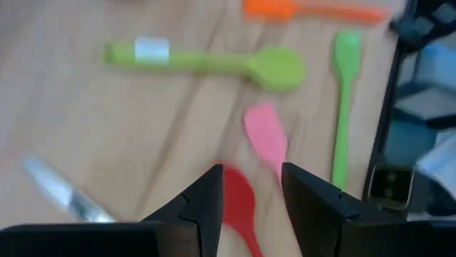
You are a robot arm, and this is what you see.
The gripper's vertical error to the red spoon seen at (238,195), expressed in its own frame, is 7 cm down.
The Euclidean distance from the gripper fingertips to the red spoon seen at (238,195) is 11 cm.
